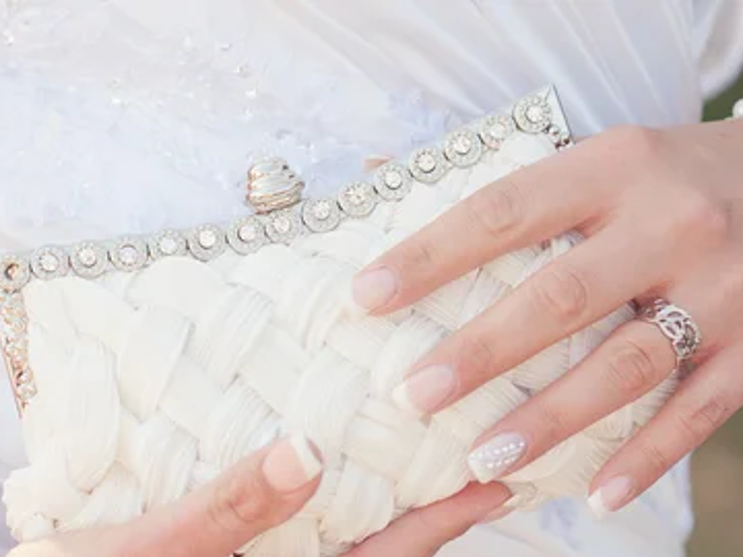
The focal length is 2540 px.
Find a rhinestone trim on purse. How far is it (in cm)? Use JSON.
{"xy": [252, 227], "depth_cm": 77.5}
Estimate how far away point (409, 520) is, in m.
0.769
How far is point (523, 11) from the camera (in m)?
0.871
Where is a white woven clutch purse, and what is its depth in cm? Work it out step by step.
Pixel: (273, 355)
Edges: (25, 411), (632, 312)
Size in pixels = √((632 − 25)² + (411 − 312)²) = 615 px
Physical size ≈ 18.3 cm
Depth = focal length × physical size ÷ size in pixels = 2540 × 18.3 ÷ 615 = 75.6 cm
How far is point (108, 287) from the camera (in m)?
0.765
